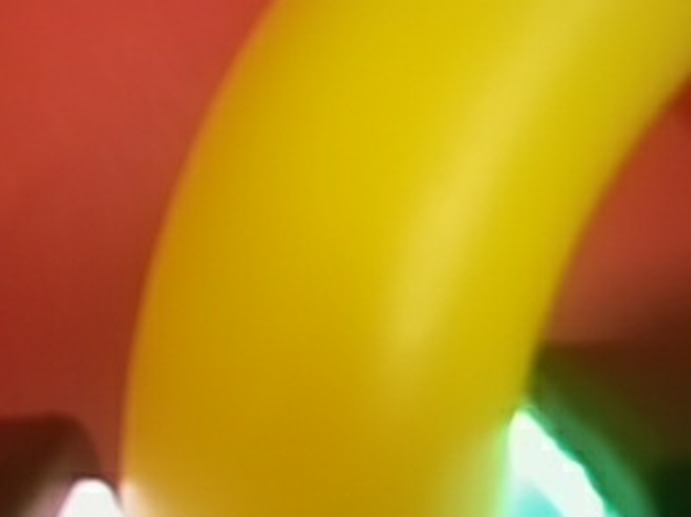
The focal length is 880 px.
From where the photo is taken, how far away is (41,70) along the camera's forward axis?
0.141 metres

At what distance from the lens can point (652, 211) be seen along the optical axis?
0.159 meters

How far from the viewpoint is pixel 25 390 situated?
141 millimetres

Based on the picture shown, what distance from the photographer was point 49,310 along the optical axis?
14.2 centimetres

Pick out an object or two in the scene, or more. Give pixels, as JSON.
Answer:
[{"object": "banana", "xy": [414, 289]}]

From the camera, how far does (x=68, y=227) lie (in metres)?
0.142

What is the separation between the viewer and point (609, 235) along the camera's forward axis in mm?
158

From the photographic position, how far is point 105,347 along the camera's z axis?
0.472ft
